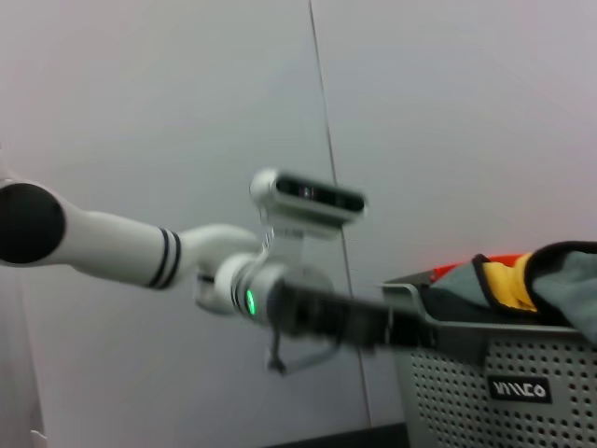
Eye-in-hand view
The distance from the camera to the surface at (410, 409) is 24 in.
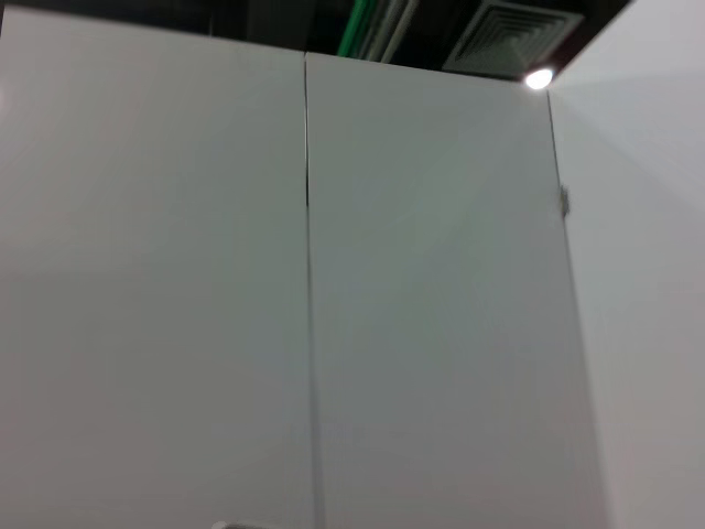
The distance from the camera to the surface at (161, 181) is 33 in.
